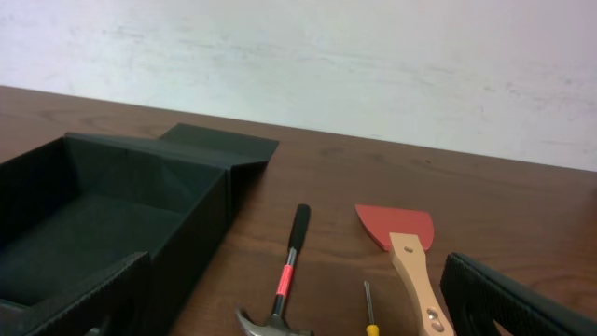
Looking through the camera, the spot at x=484, y=20 is about 47 cm away.
A straight line from the spot at x=527, y=75 to the spot at x=484, y=20 would be 12 cm long.
The estimated depth of the spot at x=450, y=96 from the camera is 53 cm.
In this image, the depth of the spot at x=527, y=75 is roughly 50 cm.
Between the spot at x=312, y=137 and the spot at x=99, y=295, the one that lies farther from the camera is the spot at x=312, y=137.
The spot at x=476, y=57 sits 50 cm from the camera.
The spot at x=114, y=312 lies at roughly 8 cm from the camera.
